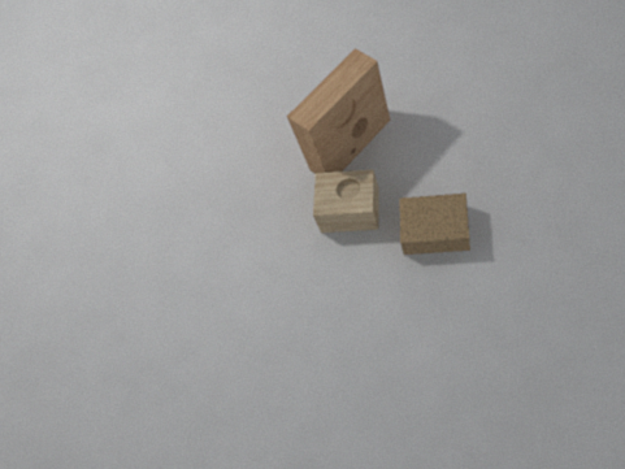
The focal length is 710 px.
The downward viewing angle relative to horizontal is 59°.
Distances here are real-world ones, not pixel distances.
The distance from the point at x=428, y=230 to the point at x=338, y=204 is 3.8 inches.
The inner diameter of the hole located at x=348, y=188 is 1.0 inches.
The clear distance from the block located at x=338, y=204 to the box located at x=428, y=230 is 1.0 inches.
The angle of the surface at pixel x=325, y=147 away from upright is 0°.
